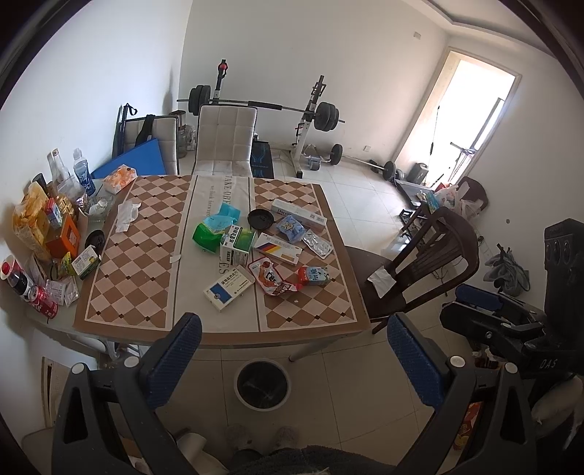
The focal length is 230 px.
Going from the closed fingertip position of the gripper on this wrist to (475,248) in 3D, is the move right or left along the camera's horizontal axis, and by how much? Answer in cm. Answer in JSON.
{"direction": "right", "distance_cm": 84.1}

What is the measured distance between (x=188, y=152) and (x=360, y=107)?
2.064 metres

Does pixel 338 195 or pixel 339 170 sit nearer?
pixel 338 195

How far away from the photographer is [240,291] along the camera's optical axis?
535 millimetres

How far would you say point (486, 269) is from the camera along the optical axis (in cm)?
165.2

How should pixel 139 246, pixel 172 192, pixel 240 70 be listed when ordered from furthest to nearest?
pixel 240 70 > pixel 172 192 > pixel 139 246

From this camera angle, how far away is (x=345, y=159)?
9.496 feet

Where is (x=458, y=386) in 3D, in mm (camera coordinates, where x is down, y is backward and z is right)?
(56, -60, 67)

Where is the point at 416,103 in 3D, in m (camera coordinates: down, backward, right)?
(-1.995, -2.272, 1.676)

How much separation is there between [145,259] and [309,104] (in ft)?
6.627

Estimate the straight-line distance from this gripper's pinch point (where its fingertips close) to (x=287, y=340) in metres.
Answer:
0.406

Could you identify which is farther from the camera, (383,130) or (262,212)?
(383,130)

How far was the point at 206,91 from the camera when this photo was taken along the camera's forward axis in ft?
4.863

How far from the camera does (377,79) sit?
1981 mm

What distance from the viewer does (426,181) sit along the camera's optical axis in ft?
10.668

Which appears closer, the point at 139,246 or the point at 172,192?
the point at 139,246

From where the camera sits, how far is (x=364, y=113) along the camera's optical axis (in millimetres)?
2355

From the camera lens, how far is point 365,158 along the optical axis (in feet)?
9.668

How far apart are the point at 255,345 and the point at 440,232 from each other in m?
1.017

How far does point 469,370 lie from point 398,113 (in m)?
3.268

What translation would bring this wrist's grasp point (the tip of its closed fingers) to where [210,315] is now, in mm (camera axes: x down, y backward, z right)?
(121, -349, -196)

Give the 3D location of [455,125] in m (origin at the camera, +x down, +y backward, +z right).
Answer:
(-1.963, -2.475, 2.558)

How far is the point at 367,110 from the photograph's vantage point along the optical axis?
7.625 ft

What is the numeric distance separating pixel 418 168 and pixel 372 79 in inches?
64.32

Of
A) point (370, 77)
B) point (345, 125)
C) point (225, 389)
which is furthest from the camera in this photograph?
point (345, 125)

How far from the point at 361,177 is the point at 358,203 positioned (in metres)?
0.658

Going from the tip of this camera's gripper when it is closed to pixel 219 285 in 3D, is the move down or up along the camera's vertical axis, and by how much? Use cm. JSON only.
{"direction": "down", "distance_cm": 5.7}
